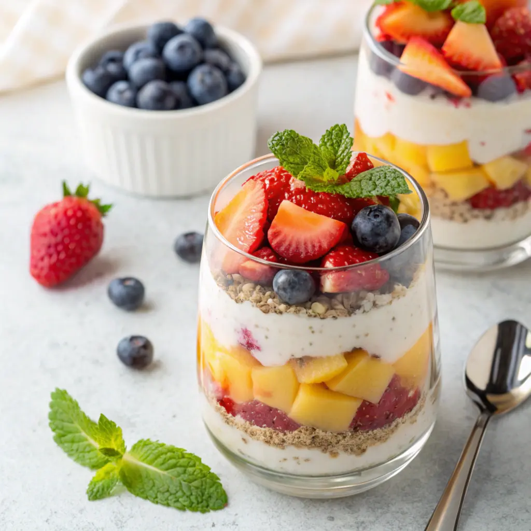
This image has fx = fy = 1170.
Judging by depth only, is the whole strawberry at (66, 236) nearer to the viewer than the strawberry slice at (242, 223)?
No.
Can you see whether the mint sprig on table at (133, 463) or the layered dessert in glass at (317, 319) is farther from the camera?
The mint sprig on table.
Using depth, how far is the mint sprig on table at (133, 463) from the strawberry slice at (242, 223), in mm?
103mm.
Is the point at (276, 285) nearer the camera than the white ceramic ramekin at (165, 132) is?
Yes.
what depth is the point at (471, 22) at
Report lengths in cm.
45.8cm.
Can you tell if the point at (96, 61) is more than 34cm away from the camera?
Yes.
